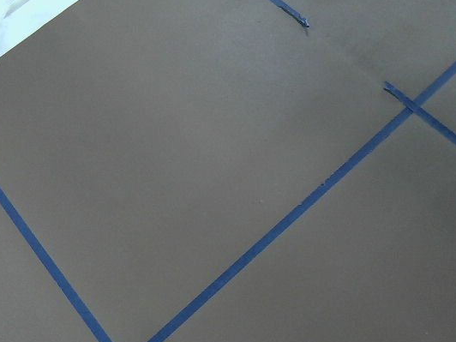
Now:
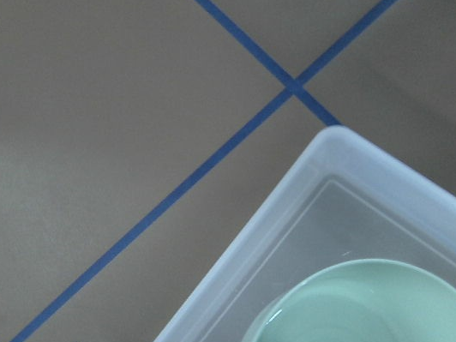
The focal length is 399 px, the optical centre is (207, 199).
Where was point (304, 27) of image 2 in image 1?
[137, 310]
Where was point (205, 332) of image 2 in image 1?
out of view
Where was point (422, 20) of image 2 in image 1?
[237, 317]
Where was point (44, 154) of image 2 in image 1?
out of view
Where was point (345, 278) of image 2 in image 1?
out of view
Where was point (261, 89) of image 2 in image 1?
out of view
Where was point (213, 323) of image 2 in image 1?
out of view
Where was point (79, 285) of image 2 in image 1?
out of view
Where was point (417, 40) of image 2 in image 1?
[233, 337]
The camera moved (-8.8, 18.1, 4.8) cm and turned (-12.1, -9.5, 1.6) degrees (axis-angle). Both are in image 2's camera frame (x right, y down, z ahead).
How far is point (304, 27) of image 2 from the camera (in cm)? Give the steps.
In image 1: (137, 310)
Lens distortion: small
With the camera's turn undone = (137, 310) rotated by (12.1, 9.5, -1.6) degrees = (207, 223)
Shift in y = 223 - 27 = 196 px
Pixels from centre = 223 - 199 = 24 px
Depth = (focal length * move down - pixels from centre * move ahead) / shift = (399 * 18.1 - 24 * 4.8) / 196 = (7221.9 - 115.2) / 196 = 7106.7 / 196 = 36.3 cm
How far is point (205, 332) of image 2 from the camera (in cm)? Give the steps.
In image 1: out of view, so can't triangulate
Estimated depth ≈ 35.1 cm
